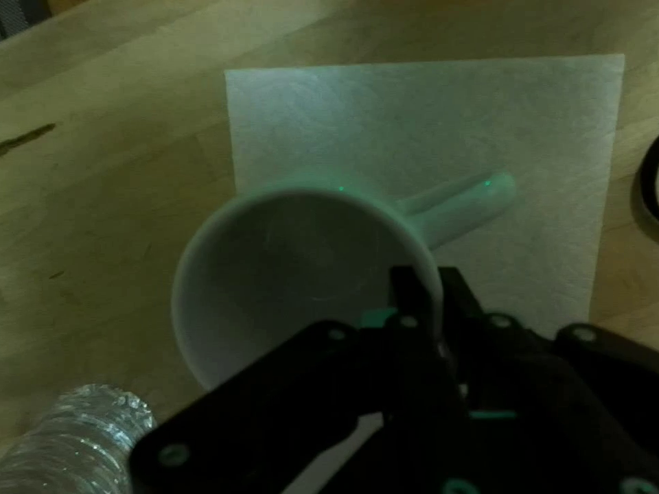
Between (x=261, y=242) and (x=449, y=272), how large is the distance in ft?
0.247

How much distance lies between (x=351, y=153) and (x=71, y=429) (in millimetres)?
193

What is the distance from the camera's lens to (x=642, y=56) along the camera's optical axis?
21.8 centimetres

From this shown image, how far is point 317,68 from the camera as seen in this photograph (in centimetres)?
22.4

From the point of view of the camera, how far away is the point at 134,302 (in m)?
0.264

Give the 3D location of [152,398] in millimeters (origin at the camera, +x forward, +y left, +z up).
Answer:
(283, 100, -85)

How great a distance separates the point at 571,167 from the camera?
23.3cm

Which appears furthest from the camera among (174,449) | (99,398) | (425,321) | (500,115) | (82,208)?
(99,398)

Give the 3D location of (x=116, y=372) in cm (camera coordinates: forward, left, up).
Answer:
(27.9, 11.8, -7.0)

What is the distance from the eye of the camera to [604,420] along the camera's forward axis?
0.085 meters

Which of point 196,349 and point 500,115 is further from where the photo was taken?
point 500,115

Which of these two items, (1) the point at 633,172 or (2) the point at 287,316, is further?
(1) the point at 633,172

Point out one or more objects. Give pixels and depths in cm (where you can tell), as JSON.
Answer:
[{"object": "white cup", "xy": [301, 287], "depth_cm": 20.9}, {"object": "black ring band", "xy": [649, 184]}]

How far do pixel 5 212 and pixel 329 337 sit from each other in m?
0.213

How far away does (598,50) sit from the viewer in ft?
0.715

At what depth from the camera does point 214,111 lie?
23.2 cm

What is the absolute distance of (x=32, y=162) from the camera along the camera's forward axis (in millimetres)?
243

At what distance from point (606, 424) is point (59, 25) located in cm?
25.1
